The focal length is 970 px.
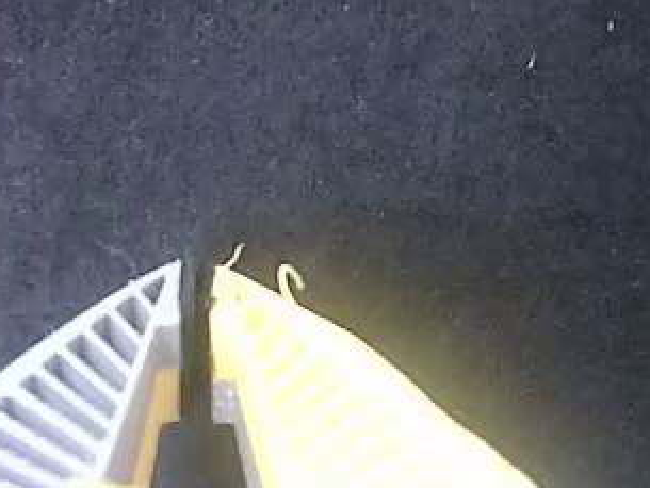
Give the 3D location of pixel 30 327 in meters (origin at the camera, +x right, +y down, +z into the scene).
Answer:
(-0.042, 0.012, 0.140)

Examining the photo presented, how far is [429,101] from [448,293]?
2.8 centimetres

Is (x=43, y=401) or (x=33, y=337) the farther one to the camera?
(x=33, y=337)

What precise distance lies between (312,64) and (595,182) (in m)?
0.045

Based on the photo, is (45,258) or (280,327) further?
(45,258)

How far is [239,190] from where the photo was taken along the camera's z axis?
141 mm

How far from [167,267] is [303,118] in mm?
29

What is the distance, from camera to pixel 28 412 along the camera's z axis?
0.323 feet

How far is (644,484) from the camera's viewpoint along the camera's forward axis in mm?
147

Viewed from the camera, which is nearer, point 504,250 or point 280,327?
point 280,327

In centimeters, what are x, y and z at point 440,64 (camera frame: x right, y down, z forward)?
(1.7, -2.6, 14.2)

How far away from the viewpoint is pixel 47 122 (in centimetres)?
13.9

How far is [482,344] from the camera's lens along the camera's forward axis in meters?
0.144

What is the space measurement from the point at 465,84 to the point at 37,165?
64 millimetres

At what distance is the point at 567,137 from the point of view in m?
0.144

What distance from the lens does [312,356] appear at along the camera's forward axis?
0.359 feet

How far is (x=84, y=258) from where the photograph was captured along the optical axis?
0.460 ft

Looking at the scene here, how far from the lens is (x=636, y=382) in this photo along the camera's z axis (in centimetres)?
14.6

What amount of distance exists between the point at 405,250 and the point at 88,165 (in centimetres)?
4.8

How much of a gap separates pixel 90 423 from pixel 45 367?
1.1 cm

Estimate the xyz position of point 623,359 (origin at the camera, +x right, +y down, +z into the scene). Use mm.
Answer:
(43, 17, 146)
